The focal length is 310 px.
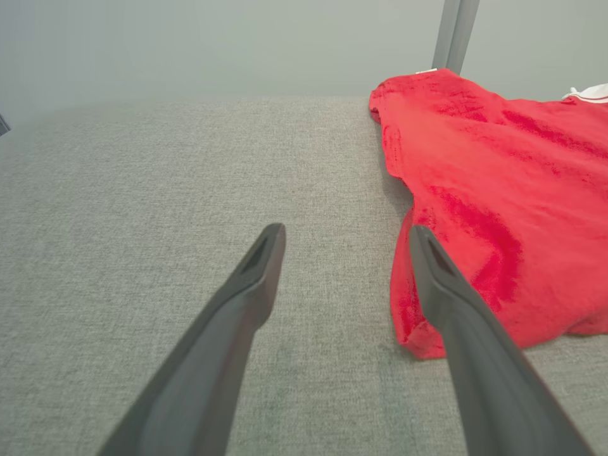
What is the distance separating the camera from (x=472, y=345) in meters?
0.063

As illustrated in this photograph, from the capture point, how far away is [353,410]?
0.129m

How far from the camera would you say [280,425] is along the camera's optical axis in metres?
0.128

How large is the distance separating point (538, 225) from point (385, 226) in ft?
0.307

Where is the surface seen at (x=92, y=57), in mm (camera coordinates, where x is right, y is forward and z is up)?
(-418, 627, 337)

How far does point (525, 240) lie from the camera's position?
15.4 cm

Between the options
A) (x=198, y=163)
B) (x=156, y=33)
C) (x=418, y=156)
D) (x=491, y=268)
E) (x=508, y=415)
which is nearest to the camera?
(x=508, y=415)

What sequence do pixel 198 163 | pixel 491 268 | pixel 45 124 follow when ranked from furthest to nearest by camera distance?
pixel 45 124 > pixel 198 163 > pixel 491 268

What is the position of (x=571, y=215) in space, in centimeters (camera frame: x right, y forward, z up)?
(17.4, 18.0, 0.8)

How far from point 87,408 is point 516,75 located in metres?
0.846

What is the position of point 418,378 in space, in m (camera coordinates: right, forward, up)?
(0.051, 0.134, -0.067)

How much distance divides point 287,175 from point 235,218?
0.056m

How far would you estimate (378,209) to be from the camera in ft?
0.667

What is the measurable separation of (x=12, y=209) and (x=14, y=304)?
0.316 ft

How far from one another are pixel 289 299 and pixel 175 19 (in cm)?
63.6

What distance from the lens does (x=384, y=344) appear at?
14.4 centimetres

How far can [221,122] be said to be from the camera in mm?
308

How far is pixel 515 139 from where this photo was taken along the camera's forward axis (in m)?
0.243

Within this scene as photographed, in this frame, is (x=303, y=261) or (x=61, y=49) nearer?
(x=303, y=261)

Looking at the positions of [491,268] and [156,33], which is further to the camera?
[156,33]

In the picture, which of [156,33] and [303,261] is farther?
[156,33]

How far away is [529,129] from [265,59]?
0.517 m

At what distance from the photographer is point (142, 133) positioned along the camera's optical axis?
29.9cm
